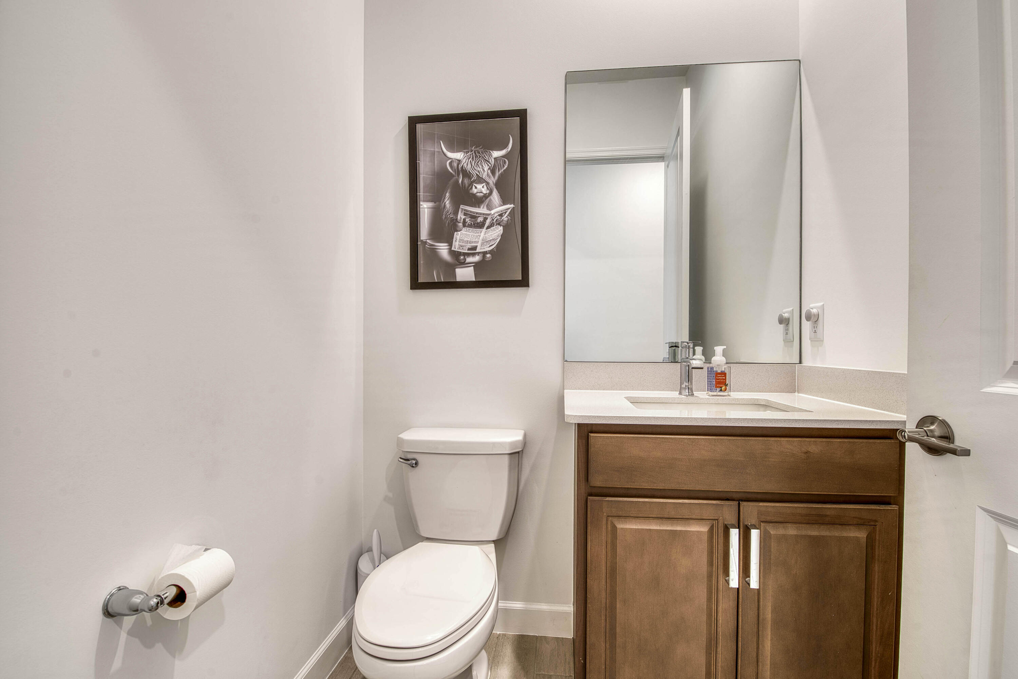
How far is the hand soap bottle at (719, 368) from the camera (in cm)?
138.8
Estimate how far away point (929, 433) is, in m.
0.680
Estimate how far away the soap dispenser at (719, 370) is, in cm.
138.8
